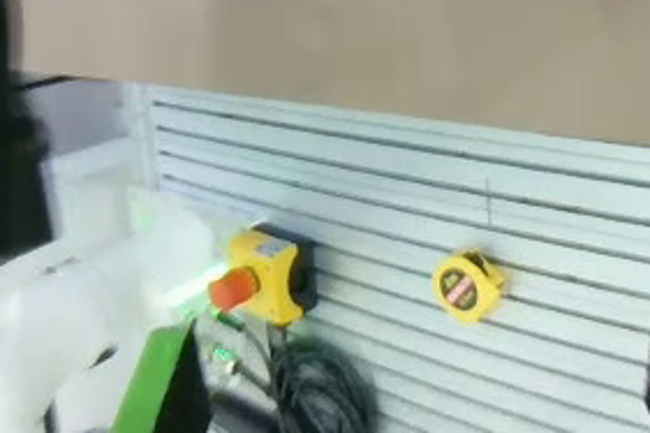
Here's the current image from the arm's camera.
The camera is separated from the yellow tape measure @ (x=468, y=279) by 69.9 cm.
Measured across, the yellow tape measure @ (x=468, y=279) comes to 5.8 cm.
